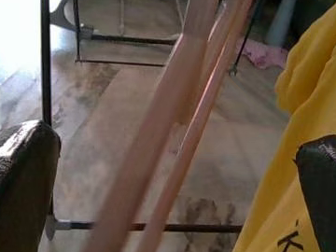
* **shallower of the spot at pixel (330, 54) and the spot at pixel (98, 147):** the spot at pixel (330, 54)
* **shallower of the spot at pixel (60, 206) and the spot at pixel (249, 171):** the spot at pixel (60, 206)
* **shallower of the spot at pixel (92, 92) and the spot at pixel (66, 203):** the spot at pixel (66, 203)
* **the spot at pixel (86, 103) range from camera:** 45.8 in
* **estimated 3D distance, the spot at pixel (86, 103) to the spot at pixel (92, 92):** 2.2 in
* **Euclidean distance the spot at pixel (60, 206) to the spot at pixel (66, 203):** 0.7 in
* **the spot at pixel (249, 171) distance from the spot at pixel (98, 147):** 16.7 in
